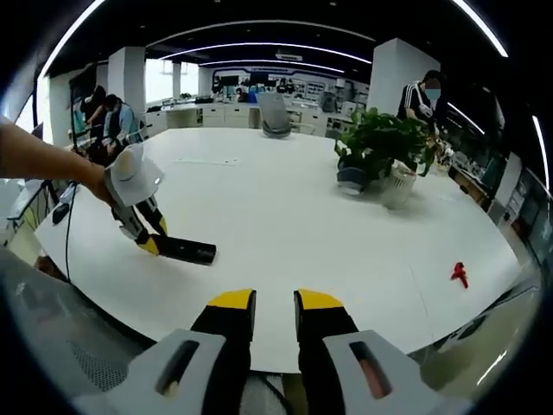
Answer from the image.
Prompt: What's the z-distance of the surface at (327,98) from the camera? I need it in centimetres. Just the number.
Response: 270.9

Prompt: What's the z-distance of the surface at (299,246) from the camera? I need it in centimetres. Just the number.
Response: 35.0

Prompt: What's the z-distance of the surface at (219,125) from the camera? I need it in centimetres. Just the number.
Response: 262.5

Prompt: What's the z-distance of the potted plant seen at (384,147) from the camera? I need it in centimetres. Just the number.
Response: 47.7

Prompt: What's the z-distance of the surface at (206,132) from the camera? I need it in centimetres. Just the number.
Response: 100.1

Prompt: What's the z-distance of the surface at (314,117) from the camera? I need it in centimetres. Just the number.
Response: 248.3

